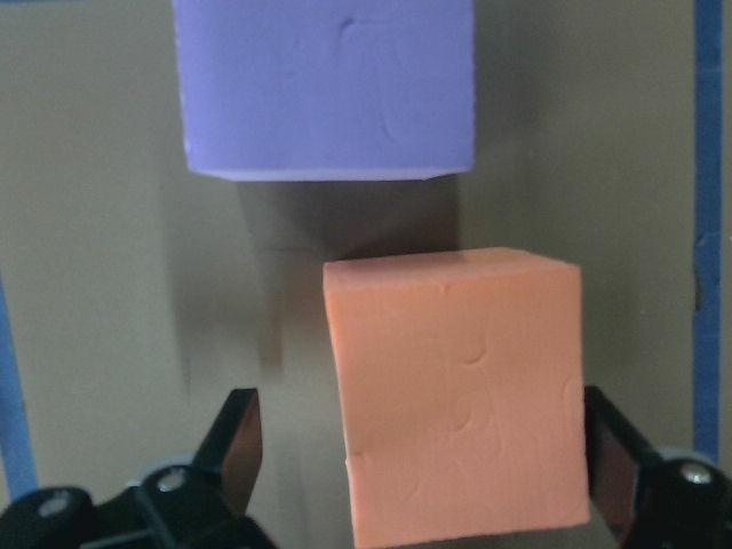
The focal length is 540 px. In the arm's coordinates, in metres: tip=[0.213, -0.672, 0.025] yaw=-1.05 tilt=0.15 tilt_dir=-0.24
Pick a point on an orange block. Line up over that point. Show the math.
Orange block: pixel (459, 345)
Going straight down, the gripper lands at: (413, 402)
Error right in the picture ≈ 0.005 m
Error up in the picture ≈ 0.025 m
Picture right, in the arm's axes = (cos(yaw), sin(yaw)) = (cos(-1.05), sin(-1.05)) = (0.498, -0.867)
Picture up, in the arm's axes = (-sin(yaw), cos(yaw)) = (0.867, 0.498)
Move = error right * picture right + error up * picture up = 0.005 * (0.498, -0.867) + 0.025 * (0.867, 0.498) = (0.024, 0.008) m
New position = tip + move = (0.213, -0.672) + (0.024, 0.008) = (0.237, -0.664) m
Distance to move = sqrt(0.024^2 + 0.008^2) = 0.025 m
Lined up before the move (within 0.02 m)? 0.025 >= 0.02, so no
